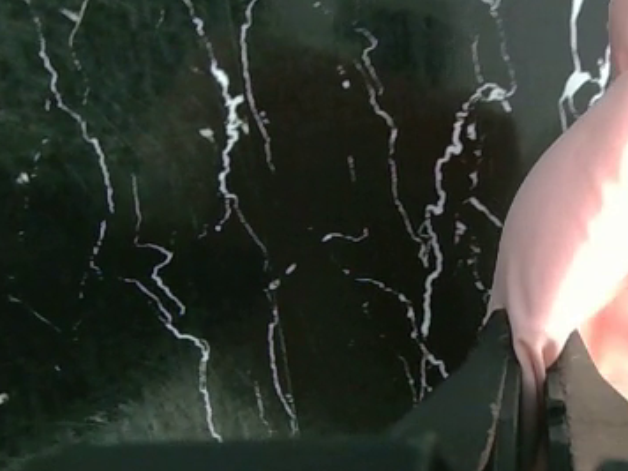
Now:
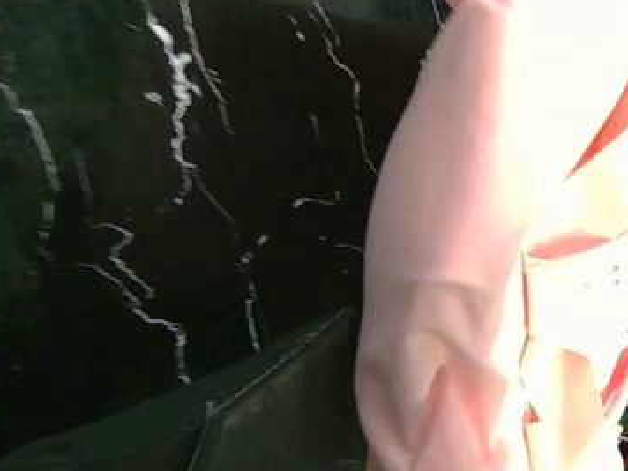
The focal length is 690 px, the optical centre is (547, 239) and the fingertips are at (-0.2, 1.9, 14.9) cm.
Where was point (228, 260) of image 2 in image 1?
[257, 285]
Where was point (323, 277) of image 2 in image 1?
[343, 308]
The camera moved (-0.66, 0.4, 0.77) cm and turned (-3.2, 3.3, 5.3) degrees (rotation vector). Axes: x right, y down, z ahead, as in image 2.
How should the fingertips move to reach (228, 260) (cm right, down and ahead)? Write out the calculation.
In image 1: (257, 285)
Lens distortion: small, but the point shifts too little to triangulate reliably
Depth by eye ≈ 14.3 cm
Right of the camera = (x − centre x) × depth ÷ focal length = (228 − 547) × 14.3 ÷ 690 = -6.6 cm
Down from the camera = (y − centre y) × depth ÷ focal length = (260 − 239) × 14.3 ÷ 690 = 0.4 cm
From the fingertips = (right, down, depth) − fingertips = (-6.6, 0.4, 14.3) − (-0.2, 1.9, 14.9) = (-6.4, -1.5, -0.6) cm
Between the fingers? no
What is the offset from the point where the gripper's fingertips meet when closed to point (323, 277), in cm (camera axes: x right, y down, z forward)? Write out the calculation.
In image 1: (343, 308)
Lens distortion: small
With the camera's turn undone = (343, 308) rotated by (3.2, -3.3, -5.3) degrees = (306, 291)
Disparity in x = 306 − 323 = -17 px
Pixels from centre = 306 − 547 = -241 px
Depth = (focal length × move right − pixels from centre × move ahead) ÷ disparity = (690 × (-0.66) − (-241) × 0.77) ÷ (-17) = (-455.4 − (-185.57)) ÷ (-17) = -269.83 ÷ (-17) = 15.9 cm
Right of the camera = (x − centre x) × depth ÷ focal length = (323 − 547) × 15.9 ÷ 690 = -5.2 cm
Down from the camera = (y − centre y) × depth ÷ focal length = (277 − 239) × 15.9 ÷ 690 = 0.9 cm
From the fingertips = (right, down, depth) − fingertips = (-5.2, 0.9, 15.9) − (-0.2, 1.9, 14.9) = (-5.0, -1.0, 1.0) cm
Between the fingers? maybe
